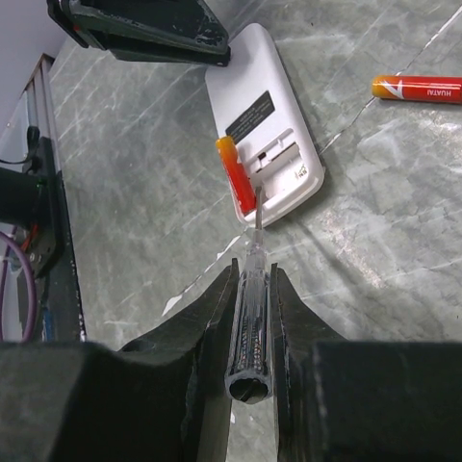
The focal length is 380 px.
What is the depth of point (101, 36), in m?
0.231
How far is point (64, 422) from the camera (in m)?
0.031
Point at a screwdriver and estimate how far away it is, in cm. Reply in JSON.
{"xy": [247, 372], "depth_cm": 9.6}
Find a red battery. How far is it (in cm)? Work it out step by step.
Location: (431, 89)
Endpoints: (420, 100), (421, 76)
Span in pixels = sqrt((421 - 420)**2 + (100 - 76)**2) = 24 px
Real span ~ 1.0 cm
Distance from the camera = focal length * real span / span in pixels = 380 * 1.0 / 24 = 15.8 cm
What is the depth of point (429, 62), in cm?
17.5
